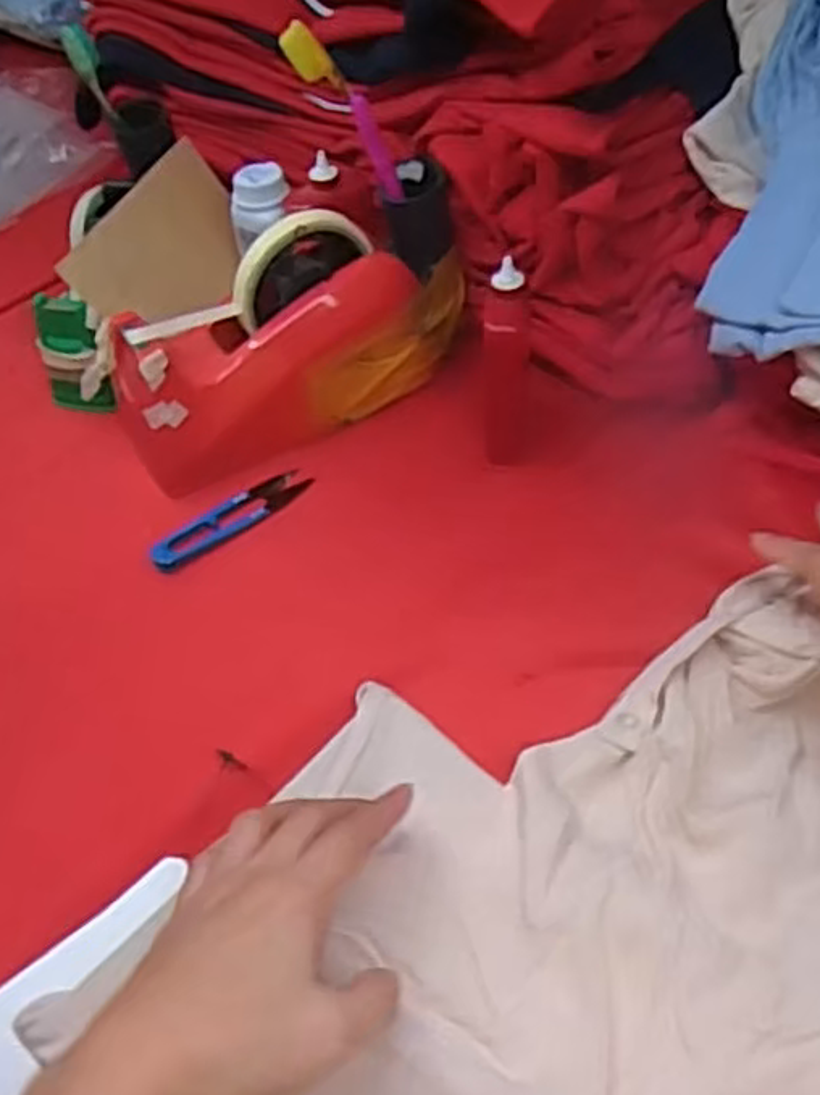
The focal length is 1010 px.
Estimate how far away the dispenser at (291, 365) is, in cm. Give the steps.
Edges: (116, 404), (463, 317)
Physical size: about 21.0 cm
Size in pixels = sqrt((463 - 116)^2 + (404 - 317)^2) = 358 px
Distance from the camera = focal length * physical size / size in pixels = 1010 * 21.0 / 358 = 59.2 cm
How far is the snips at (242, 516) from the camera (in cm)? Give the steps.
Edges: (153, 566), (301, 477)
Physical size: about 9.9 cm
Size in pixels = sqrt((301 - 153)^2 + (566 - 477)^2) = 173 px
Distance from the camera = focal length * physical size / size in pixels = 1010 * 9.9 / 173 = 57.8 cm
